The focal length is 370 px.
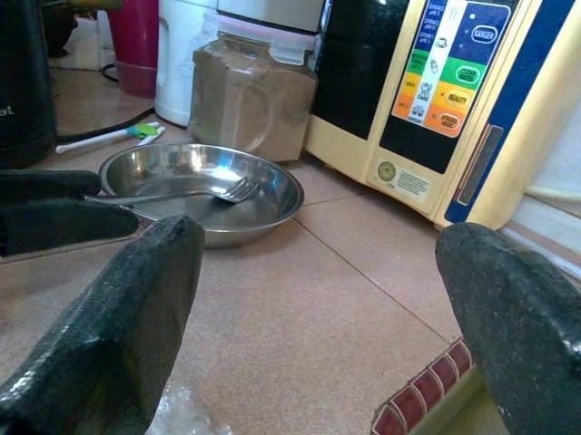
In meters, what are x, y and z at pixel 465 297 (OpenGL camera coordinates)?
(0.042, -0.020, -0.087)

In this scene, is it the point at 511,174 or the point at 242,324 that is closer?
the point at 242,324

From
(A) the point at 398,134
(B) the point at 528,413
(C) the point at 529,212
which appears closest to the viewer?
(B) the point at 528,413

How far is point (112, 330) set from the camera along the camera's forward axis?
2.20 inches

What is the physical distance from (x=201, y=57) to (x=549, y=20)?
30.3 centimetres

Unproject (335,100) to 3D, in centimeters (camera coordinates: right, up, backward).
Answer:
(4.9, 12.1, -38.7)

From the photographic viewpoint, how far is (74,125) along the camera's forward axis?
0.410m

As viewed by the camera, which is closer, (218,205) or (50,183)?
(50,183)

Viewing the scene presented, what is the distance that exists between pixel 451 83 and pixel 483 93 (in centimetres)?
2.7

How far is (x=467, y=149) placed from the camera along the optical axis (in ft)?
0.980

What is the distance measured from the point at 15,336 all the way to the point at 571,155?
0.495 meters

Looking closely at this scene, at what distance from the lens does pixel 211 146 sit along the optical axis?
0.359m

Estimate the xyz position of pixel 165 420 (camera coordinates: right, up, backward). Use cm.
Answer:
(-5.3, -8.8, -15.3)

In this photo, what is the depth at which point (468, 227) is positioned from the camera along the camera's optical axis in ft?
0.305

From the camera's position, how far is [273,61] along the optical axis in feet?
1.141

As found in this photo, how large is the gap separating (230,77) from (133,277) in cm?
31.7

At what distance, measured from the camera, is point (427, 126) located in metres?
0.317

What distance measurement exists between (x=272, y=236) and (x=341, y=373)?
0.430ft

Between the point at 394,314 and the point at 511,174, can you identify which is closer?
the point at 394,314

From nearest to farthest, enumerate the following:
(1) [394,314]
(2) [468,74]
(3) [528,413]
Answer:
(3) [528,413] → (1) [394,314] → (2) [468,74]

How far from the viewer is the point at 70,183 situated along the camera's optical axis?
8.94 inches

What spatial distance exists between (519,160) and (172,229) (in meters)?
0.295

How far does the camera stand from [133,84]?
540mm
